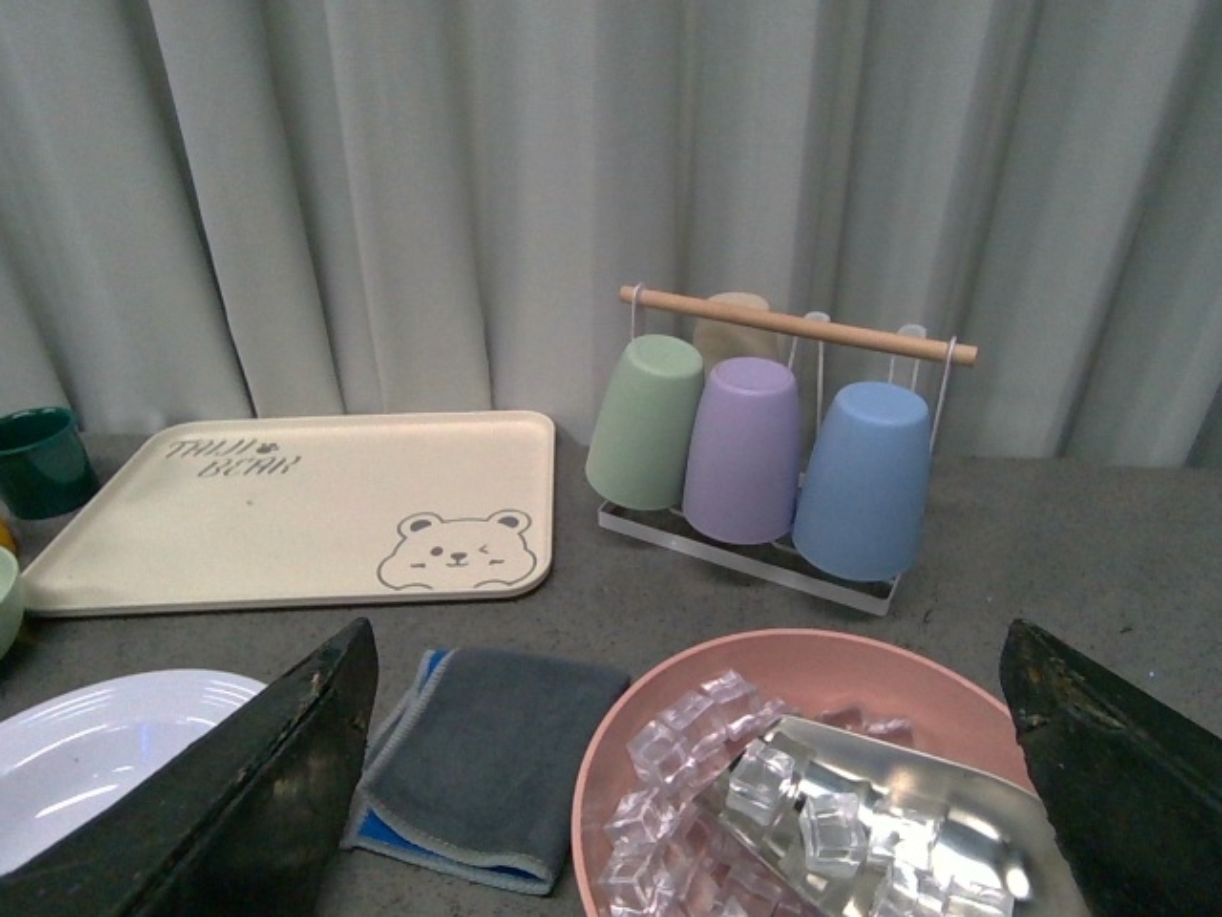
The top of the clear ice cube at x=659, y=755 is 3 inches above the table.
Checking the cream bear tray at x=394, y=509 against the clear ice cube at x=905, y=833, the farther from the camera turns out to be the cream bear tray.
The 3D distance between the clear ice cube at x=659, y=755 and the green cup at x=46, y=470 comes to 23 inches.
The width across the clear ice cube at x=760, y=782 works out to 1 inch.
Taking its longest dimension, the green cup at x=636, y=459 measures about 5 inches.
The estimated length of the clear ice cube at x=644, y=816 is 1 inch.
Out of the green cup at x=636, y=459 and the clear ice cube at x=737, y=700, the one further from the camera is the green cup.
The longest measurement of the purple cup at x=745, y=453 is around 5 inches.
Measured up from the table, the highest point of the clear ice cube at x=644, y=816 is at 3 inches.
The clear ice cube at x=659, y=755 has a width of 1 inch.
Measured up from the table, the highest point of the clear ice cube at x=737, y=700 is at 3 inches.
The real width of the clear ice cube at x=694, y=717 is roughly 1 inch.
